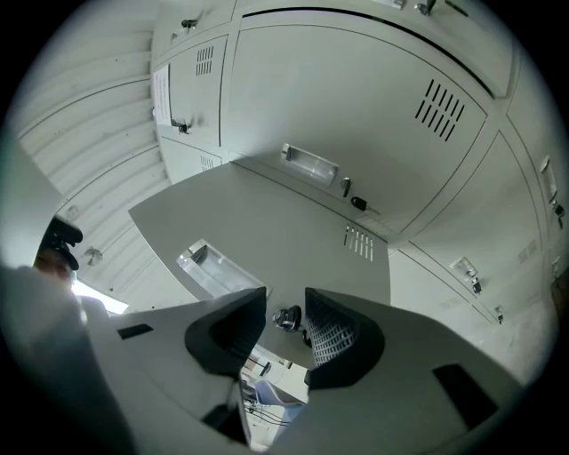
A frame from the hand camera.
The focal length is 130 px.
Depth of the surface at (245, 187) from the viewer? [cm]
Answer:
around 24.6 cm
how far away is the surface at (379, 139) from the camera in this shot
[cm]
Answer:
around 14.7 cm
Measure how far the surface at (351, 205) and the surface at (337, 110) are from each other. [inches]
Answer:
around 6.3 in
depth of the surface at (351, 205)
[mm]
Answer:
around 237 mm
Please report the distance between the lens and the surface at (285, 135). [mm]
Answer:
around 212 mm
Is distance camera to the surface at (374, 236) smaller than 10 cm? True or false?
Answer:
false
